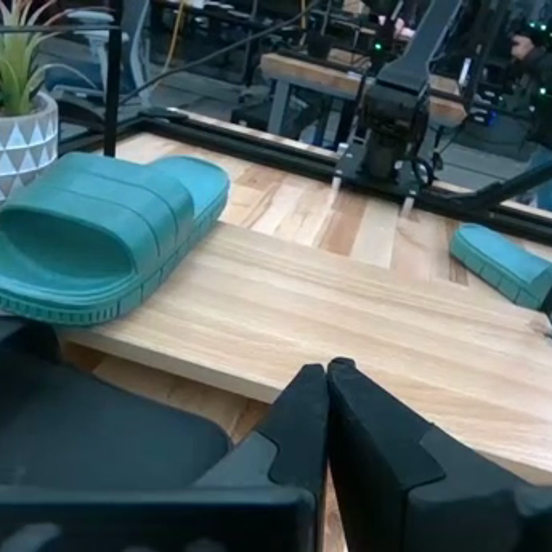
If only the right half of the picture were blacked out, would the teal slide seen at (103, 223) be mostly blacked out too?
No.

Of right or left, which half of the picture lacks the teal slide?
Right.

